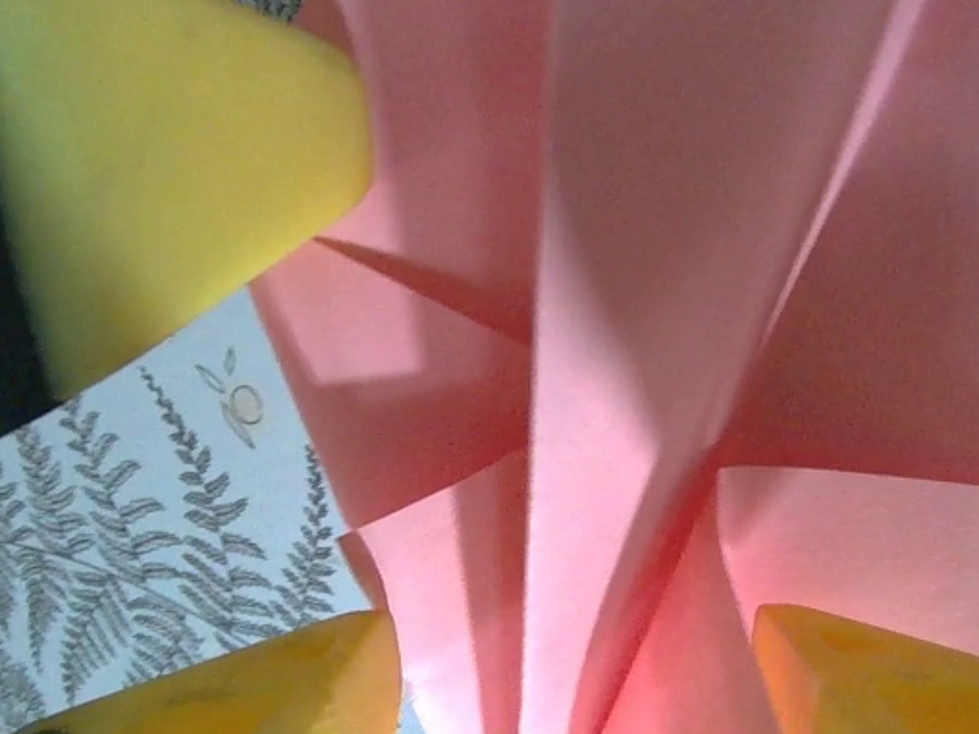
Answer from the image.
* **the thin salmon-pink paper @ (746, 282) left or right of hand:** right
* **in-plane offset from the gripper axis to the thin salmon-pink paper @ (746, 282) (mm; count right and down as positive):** (21, -42)
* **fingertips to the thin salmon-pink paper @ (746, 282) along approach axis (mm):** 16
